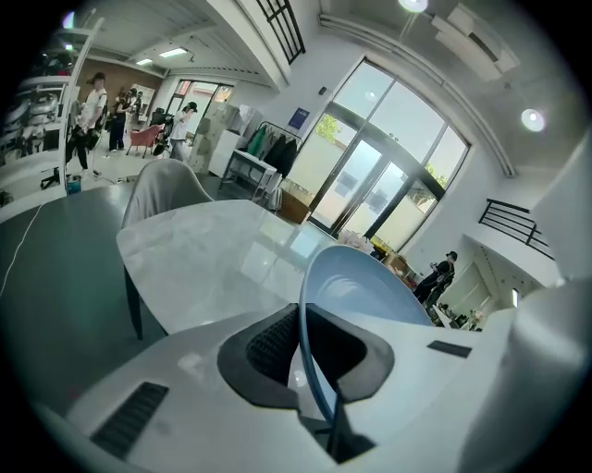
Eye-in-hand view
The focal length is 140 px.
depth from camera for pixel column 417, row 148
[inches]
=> 91.5 in.
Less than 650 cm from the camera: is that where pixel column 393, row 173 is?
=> Yes.
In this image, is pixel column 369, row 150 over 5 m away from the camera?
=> No.
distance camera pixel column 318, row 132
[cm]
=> 270.0 cm.
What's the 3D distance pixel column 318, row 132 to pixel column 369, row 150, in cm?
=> 121.3 cm.
